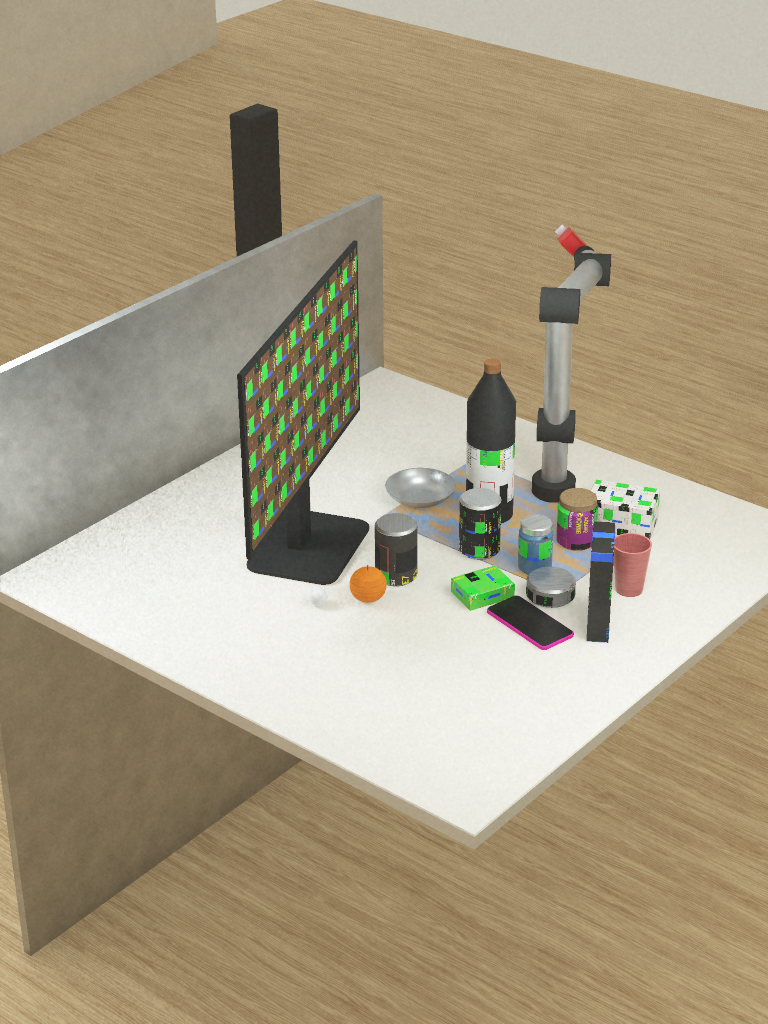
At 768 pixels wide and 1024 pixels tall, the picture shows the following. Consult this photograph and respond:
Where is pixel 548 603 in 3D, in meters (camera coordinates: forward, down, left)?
(3.452, 0.157, -0.282)

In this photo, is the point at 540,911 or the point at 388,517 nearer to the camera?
the point at 388,517

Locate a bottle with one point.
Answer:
[492,437]

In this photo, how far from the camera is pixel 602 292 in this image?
663.6 centimetres

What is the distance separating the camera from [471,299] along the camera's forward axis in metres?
6.597

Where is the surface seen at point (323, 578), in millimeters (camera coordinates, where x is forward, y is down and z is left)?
(3531, 116, 106)

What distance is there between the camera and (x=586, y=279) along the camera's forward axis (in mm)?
3700

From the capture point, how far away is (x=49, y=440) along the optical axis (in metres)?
3.550

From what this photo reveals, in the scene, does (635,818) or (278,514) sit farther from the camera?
(635,818)

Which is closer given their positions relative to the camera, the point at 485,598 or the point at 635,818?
the point at 485,598

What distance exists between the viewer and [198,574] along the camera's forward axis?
356.4 centimetres

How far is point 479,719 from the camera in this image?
10.475ft

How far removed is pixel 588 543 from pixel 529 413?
233.4 cm

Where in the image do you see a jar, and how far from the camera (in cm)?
(535, 543), 350.7 cm

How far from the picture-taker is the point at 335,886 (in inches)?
163.57

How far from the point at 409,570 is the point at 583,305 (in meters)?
3.192

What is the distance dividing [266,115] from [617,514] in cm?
302.3

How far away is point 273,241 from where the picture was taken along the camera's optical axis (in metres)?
3.873

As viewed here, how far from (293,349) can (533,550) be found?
552 mm
